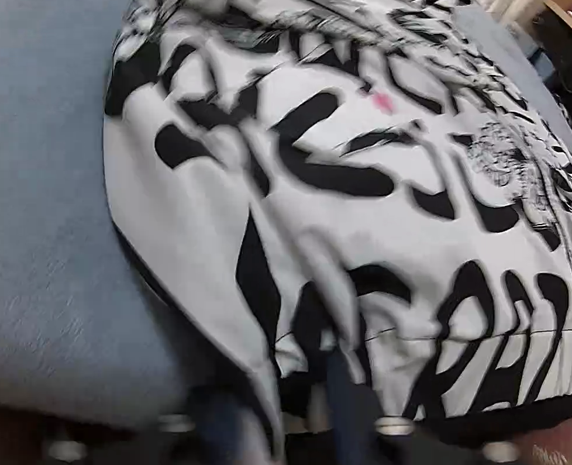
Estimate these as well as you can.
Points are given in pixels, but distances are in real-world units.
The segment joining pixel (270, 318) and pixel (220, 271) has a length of 0.02m.
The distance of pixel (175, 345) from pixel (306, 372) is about 0.04m.
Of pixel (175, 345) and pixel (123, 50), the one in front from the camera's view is pixel (175, 345).
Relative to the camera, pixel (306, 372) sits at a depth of 0.10m.
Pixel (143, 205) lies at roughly 0.11m from the camera.
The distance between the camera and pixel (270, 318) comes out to 0.10m.
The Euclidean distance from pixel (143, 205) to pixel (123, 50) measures 0.08m.
